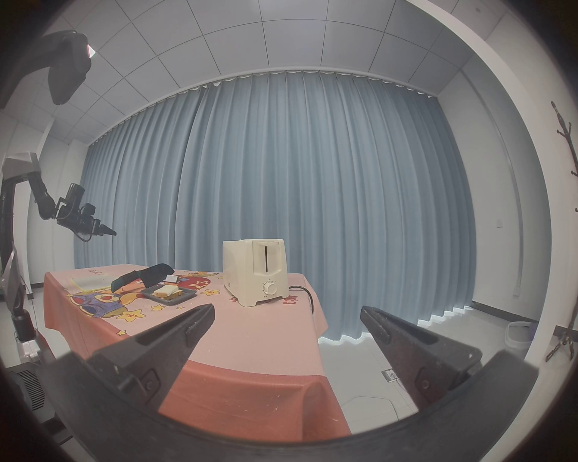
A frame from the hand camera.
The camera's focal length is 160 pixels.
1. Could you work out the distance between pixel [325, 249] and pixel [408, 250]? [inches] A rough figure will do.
Roughly 31 inches
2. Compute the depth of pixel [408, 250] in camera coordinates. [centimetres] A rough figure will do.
Roughly 120 centimetres
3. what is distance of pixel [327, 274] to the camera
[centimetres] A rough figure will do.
Roughly 123 centimetres
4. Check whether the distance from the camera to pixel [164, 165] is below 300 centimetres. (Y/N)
Y
